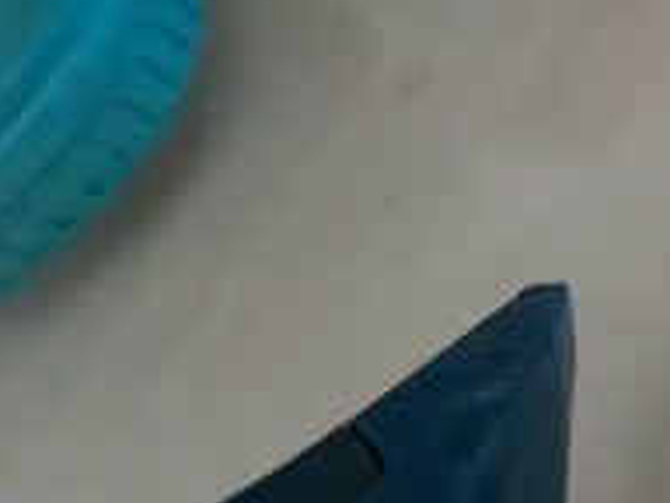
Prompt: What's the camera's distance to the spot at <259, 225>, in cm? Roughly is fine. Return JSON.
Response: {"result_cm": 15}

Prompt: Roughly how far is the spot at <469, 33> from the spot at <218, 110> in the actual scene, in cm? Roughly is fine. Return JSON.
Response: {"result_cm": 4}

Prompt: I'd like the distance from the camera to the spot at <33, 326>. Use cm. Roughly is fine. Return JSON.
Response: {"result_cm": 16}

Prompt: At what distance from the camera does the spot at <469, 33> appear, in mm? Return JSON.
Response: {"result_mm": 151}

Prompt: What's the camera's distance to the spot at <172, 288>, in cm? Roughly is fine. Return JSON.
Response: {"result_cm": 16}

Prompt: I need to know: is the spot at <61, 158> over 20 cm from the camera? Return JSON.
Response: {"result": false}

